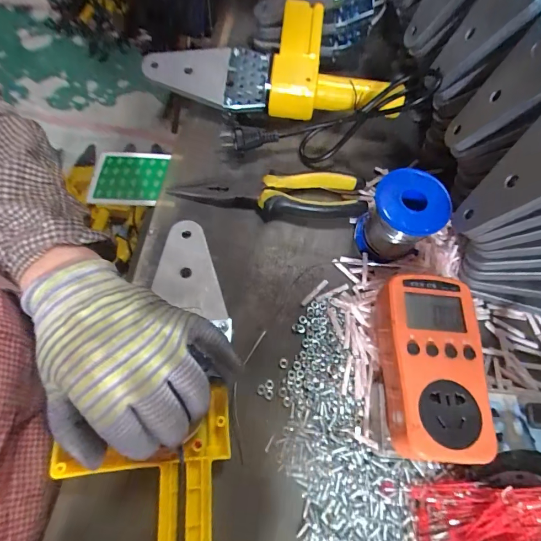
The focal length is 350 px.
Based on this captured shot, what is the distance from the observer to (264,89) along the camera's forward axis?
36.7 cm

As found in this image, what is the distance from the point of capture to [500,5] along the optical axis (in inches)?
10.38

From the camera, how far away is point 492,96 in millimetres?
266

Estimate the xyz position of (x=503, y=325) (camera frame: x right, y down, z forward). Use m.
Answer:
(0.215, 0.051, 0.322)

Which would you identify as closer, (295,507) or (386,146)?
(295,507)

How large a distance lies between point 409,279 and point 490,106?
148mm

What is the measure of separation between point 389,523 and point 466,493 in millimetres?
57

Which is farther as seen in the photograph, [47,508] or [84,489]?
[47,508]

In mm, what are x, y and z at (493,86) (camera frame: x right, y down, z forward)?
(169, -140, 266)

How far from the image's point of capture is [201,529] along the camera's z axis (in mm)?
228

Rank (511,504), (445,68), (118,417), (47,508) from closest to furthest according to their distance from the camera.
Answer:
(118,417), (511,504), (47,508), (445,68)

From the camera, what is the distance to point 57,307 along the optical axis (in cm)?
22.1

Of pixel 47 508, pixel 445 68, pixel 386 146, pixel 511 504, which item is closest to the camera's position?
pixel 511 504

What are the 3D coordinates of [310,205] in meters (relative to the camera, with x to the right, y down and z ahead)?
(0.038, -0.061, 0.332)

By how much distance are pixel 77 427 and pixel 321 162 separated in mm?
311

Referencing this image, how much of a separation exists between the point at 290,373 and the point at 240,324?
59mm

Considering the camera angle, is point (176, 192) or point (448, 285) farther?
point (176, 192)

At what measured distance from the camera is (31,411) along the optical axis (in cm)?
25.8

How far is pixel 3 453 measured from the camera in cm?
22.6

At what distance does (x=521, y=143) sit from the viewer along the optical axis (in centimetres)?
23.6

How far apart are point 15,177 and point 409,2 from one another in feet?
1.336

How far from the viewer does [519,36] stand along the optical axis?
0.836ft

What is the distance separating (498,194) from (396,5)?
0.268m
